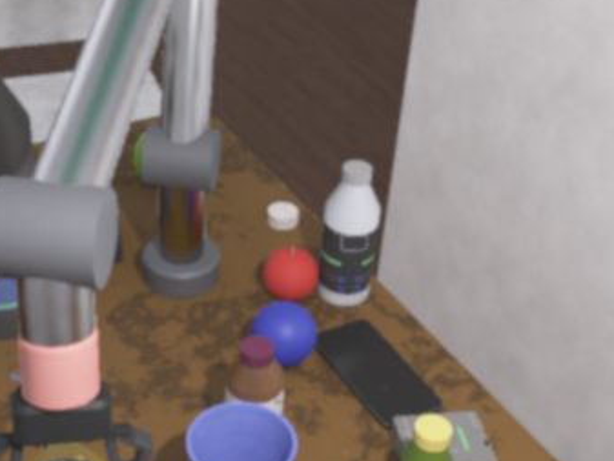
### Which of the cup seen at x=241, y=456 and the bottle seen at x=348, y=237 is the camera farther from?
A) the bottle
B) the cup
A)

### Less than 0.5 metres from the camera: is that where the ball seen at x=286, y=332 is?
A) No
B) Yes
A)

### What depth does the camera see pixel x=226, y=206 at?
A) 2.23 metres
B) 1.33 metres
B)

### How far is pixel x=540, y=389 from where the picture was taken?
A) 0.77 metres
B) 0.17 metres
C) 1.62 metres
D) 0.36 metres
C)

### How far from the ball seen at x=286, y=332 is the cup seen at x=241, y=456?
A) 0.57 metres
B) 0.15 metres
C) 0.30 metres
B)

